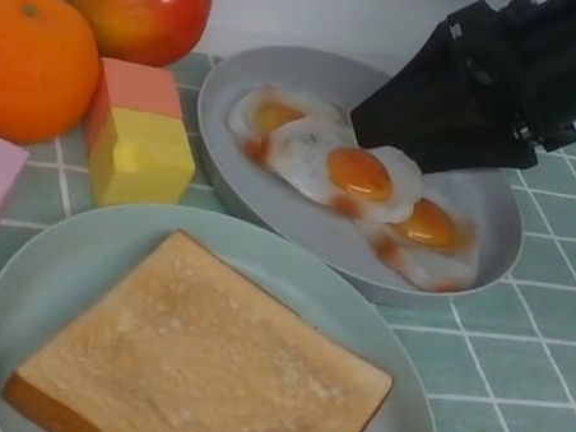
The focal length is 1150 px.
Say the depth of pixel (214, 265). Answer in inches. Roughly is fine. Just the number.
19
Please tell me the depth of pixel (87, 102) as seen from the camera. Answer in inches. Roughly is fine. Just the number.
22
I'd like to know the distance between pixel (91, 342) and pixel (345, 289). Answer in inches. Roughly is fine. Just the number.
6
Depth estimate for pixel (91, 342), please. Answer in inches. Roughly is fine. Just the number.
18
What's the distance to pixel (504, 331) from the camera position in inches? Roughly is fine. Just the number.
25
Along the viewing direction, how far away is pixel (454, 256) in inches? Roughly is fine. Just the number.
24
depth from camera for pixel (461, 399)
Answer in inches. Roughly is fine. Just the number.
22
